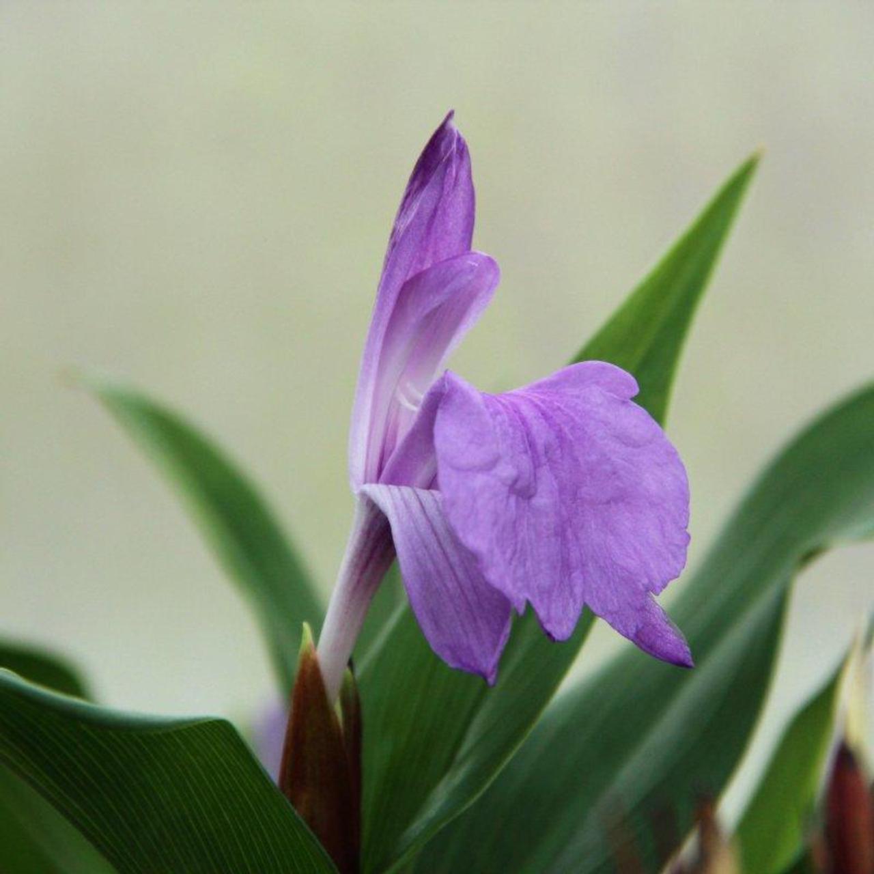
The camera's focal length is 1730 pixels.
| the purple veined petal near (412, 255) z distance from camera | 17.5 cm |
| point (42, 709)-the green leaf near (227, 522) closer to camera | Point (42, 709) |
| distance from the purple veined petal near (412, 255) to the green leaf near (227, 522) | 9.0 cm |
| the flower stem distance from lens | 17.6 cm |
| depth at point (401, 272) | 17.5 cm |
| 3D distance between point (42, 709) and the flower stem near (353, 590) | 3.5 cm |
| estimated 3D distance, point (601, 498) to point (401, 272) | 3.3 cm |
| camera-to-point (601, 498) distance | 15.9 cm |
